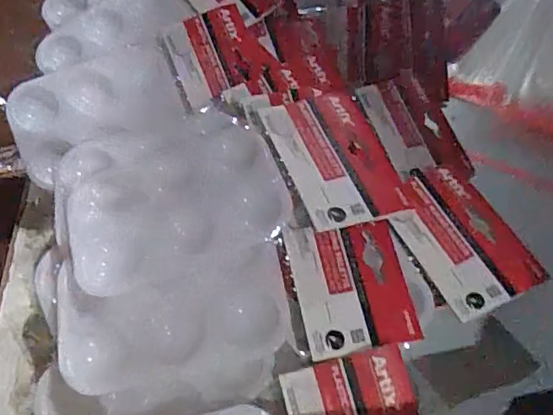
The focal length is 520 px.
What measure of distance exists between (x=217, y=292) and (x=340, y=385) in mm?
81

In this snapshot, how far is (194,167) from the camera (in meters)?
0.32

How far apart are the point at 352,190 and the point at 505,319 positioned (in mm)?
118

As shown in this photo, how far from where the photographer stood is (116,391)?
27.2 cm

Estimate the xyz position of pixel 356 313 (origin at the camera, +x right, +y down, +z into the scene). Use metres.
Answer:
(0.043, 0.057, 0.278)

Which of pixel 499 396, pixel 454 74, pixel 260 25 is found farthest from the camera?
pixel 454 74

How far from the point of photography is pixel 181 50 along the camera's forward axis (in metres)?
0.41

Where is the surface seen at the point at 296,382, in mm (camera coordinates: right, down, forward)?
(10, 90, 265)

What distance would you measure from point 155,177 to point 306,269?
10.8 centimetres

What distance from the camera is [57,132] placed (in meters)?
0.38

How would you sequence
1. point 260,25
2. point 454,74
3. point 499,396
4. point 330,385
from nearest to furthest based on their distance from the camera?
1. point 330,385
2. point 499,396
3. point 260,25
4. point 454,74

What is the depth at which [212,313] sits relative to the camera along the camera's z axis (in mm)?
279

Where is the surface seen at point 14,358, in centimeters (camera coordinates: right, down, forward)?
(-17.4, 10.1, 34.3)

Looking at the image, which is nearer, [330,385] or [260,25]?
[330,385]

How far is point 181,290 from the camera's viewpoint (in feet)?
0.92

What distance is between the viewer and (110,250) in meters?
0.29

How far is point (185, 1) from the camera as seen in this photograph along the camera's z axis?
43.3cm

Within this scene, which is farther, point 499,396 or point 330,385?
point 499,396

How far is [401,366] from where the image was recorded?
269mm

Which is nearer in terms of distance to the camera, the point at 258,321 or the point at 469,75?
the point at 258,321

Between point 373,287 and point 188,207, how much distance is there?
0.375ft

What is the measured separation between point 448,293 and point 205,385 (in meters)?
0.15

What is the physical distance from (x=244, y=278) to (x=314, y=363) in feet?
0.19
